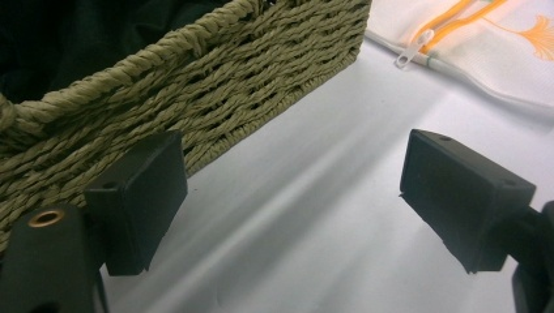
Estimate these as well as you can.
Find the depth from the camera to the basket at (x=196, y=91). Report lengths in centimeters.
10.9 cm or so.
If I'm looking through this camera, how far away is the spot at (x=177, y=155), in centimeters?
The spot at (x=177, y=155) sits about 9.0 cm away.
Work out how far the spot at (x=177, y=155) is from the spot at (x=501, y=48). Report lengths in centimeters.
Somewhere around 21.8 cm.
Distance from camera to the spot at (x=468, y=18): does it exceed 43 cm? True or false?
false
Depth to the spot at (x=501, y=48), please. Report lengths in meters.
About 0.187 m.
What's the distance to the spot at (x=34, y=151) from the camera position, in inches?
Its depth is about 3.1 in.
